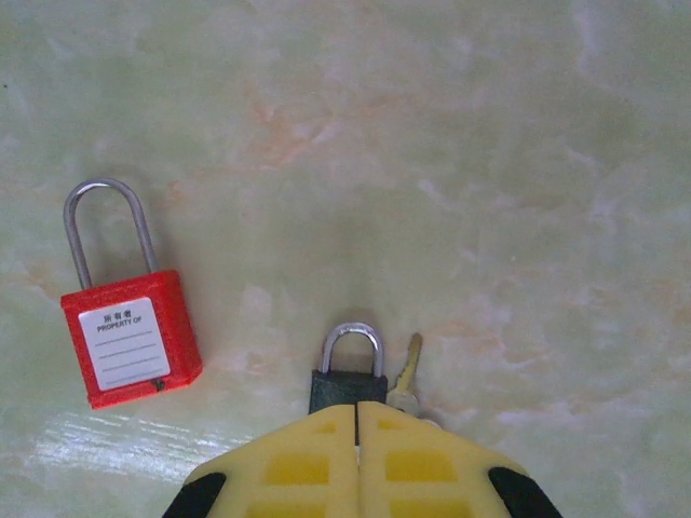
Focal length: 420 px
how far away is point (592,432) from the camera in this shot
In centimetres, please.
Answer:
Approximately 19.2 cm
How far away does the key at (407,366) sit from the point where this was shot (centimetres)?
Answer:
Approximately 18.3 cm
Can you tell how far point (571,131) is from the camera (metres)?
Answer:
Approximately 0.186 m
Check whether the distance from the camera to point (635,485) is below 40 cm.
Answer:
Yes
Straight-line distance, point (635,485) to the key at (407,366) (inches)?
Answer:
Approximately 4.9 in
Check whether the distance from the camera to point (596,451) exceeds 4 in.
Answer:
Yes
